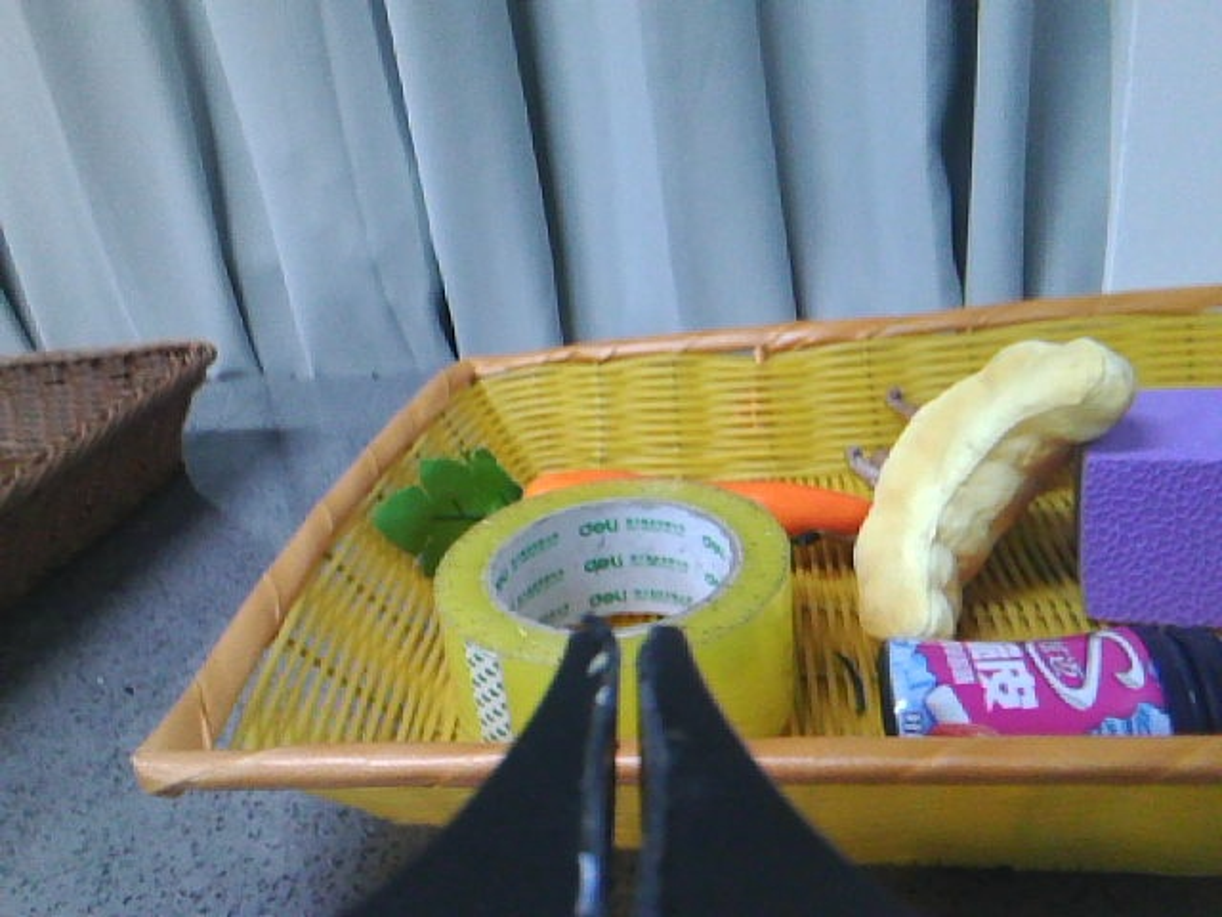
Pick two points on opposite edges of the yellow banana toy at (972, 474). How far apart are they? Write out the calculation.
Real size ≈ 11.5 cm
Edge pixels: (859, 622), (1076, 339)
Size in pixels = sqrt((1076 - 859)^2 + (622 - 339)^2) = 357 px
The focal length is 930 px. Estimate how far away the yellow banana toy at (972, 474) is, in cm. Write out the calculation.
Depth = focal length * real size / size in pixels = 930 * 11.5 / 357 = 30.0 cm
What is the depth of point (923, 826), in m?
0.21
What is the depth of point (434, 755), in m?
0.21
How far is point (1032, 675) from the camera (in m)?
0.23
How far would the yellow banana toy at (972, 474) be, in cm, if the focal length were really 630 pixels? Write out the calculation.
Depth = focal length * real size / size in pixels = 630 * 11.5 / 357 = 20.3 cm
